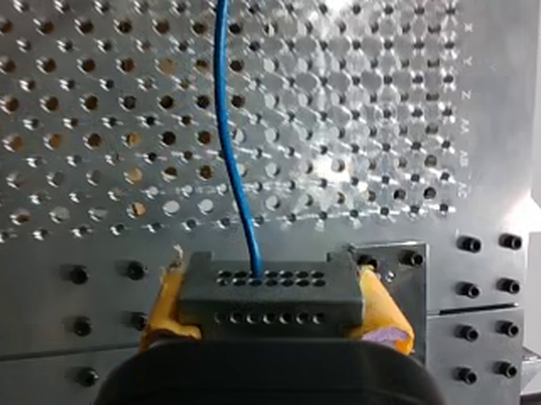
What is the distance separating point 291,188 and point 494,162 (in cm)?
13.4

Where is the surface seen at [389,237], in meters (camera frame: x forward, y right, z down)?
(0.320, 0.075, 0.022)

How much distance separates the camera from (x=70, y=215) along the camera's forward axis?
10.98 inches

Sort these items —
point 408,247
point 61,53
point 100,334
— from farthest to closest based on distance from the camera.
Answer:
point 408,247 → point 100,334 → point 61,53

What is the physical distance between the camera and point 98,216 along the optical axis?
0.283 meters

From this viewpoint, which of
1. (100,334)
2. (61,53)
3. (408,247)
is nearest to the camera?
(61,53)

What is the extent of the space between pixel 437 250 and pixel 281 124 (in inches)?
5.13

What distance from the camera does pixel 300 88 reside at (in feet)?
0.974

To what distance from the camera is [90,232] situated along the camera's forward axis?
0.282m

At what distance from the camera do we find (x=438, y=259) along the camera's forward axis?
32.9cm

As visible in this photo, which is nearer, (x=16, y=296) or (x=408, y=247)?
(x=16, y=296)

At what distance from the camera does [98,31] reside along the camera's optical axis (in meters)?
0.271

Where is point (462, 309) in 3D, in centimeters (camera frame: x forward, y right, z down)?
(33.8, 12.7, 7.1)

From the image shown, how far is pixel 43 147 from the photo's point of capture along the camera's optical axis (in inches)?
10.71

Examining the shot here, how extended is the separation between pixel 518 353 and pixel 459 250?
0.289ft

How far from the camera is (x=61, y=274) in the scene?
11.09 inches

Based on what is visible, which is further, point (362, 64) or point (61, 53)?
point (362, 64)

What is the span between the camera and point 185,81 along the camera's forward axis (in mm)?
285

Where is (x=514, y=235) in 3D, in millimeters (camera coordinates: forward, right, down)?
(338, 161, 22)

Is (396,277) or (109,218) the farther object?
(396,277)

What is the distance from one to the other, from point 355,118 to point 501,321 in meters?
0.171

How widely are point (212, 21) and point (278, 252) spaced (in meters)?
0.137

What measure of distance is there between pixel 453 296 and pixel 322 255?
3.76 inches
